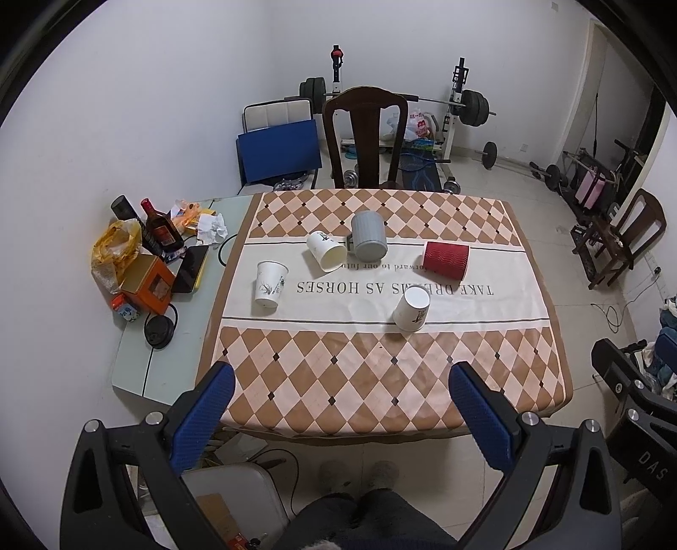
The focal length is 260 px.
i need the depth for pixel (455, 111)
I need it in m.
I'd estimate 1.47 m.

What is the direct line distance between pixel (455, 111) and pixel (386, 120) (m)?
roughly 0.56 m

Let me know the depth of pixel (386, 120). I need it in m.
I'd say 1.75 m.

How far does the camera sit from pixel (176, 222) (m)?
Its depth is about 0.61 m.

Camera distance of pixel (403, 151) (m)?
About 1.71 m from the camera.

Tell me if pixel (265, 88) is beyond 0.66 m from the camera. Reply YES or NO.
YES

